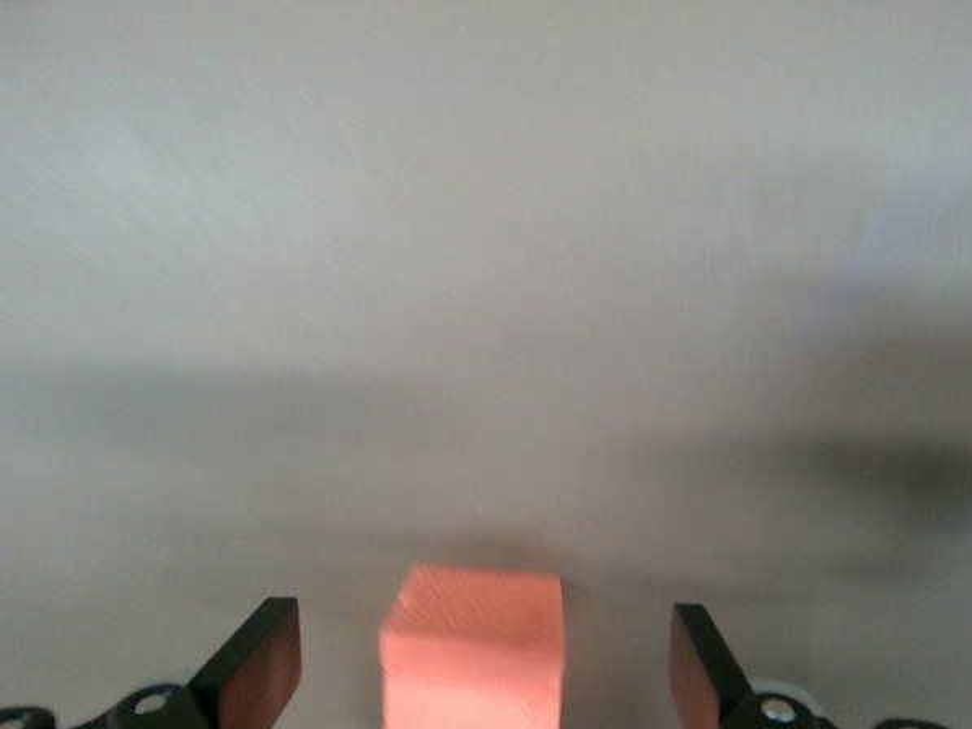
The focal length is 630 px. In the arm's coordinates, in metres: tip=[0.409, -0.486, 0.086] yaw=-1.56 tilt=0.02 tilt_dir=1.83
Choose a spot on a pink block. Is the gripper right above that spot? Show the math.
Pink block: pixel (472, 638)
Where the gripper would land: (504, 530)
Gap right in the picture ~ -0.007 m
Gap up in the picture ~ -0.019 m
Picture right, in the arm's axes = (cos(yaw), sin(yaw)) = (cos(-1.56), sin(-1.56)) = (0.011, -1.000)
Picture up, in the arm's axes = (-sin(yaw), cos(yaw)) = (1.000, 0.011)
Move = gap right * picture right + gap up * picture up = -0.007 * (0.011, -1.000) + (-0.019) * (1.000, 0.011) = (-0.019, 0.007) m
Target = tip + move = (0.409, -0.486) + (-0.019, 0.007) = (0.390, -0.479) m
Distance to move = sqrt((-0.019)**2 + 0.007**2) = 0.02025 m
Lined up (within 0.02 m)? 0.02025 >= 0.02, so no
